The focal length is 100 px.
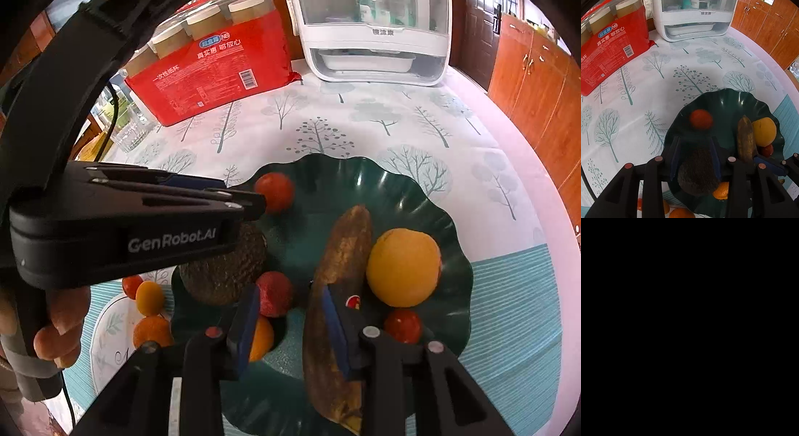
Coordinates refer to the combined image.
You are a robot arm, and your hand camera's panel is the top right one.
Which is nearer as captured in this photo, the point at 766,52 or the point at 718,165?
the point at 718,165

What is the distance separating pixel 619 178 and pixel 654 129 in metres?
0.13

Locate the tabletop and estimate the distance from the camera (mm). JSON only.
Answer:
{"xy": [644, 84], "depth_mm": 214}

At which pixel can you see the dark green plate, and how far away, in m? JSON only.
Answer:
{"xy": [728, 99], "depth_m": 0.182}

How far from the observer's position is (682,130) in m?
0.16

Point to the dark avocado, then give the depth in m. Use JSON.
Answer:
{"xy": [697, 174], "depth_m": 0.099}

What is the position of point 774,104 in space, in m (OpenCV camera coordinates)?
(0.225, -0.016, 0.206)

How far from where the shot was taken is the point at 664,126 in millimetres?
180

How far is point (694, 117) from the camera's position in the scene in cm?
16.1

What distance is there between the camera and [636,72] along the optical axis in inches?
8.96

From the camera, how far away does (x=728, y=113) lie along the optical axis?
0.18 meters

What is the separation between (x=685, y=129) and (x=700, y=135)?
0.03 m

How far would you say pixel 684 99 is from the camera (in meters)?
0.20

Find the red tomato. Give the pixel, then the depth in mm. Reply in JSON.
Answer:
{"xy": [701, 119], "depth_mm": 158}

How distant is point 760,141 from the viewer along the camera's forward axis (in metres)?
0.14

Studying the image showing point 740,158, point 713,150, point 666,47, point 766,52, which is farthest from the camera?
point 766,52

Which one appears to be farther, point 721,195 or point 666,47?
point 666,47

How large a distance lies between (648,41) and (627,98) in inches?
7.46

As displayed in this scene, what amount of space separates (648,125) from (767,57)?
468 millimetres

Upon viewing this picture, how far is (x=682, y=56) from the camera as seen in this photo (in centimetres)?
24.9

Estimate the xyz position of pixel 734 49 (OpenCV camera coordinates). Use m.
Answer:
(0.141, -0.196, 0.275)
